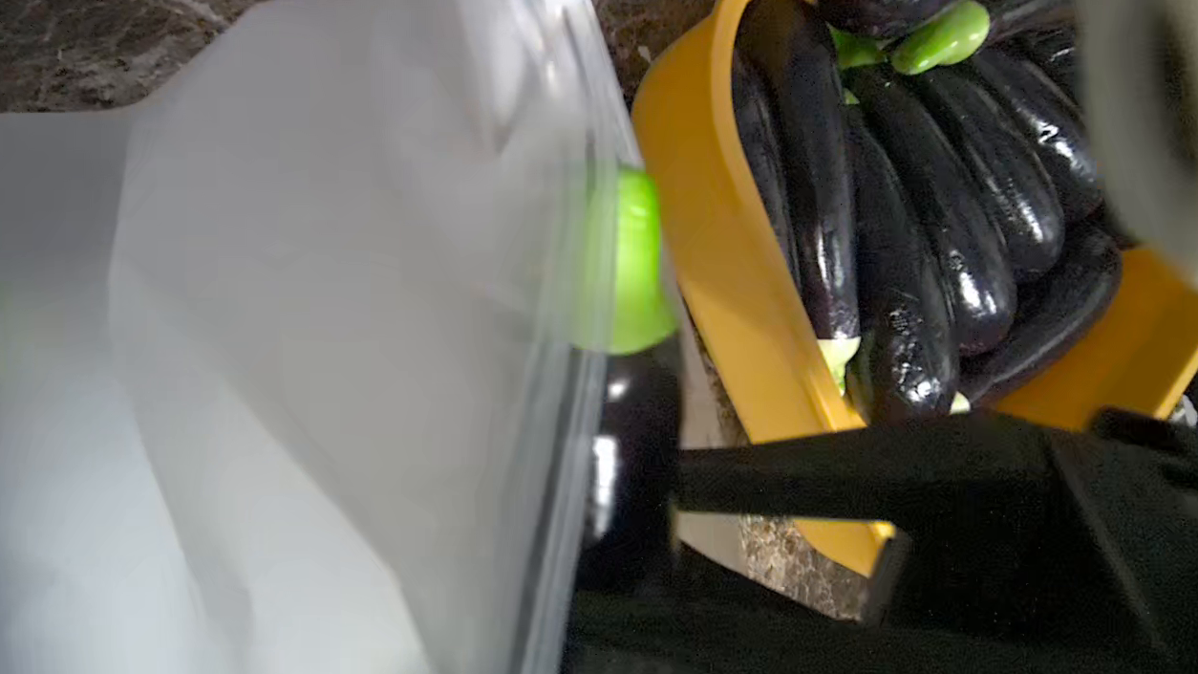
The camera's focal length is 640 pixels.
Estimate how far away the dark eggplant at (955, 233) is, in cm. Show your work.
Real span ≈ 12.4 cm
Edge pixels: (886, 69), (1000, 340)
Span in the image = √((1000 - 886)² + (340 - 69)²) = 294 px
Distance from the camera = focal length · real span / span in the image = 640 · 12.4 / 294 = 27.0 cm
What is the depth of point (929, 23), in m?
0.263
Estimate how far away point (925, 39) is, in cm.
27.0
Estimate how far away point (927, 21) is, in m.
0.263
